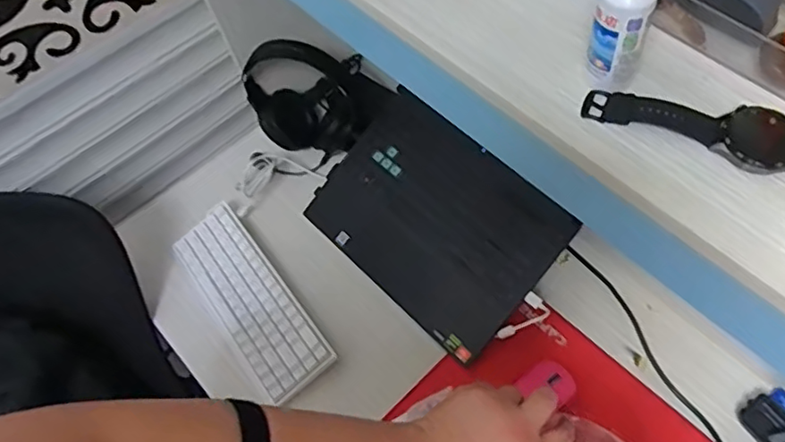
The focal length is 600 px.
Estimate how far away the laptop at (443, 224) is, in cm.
86.8
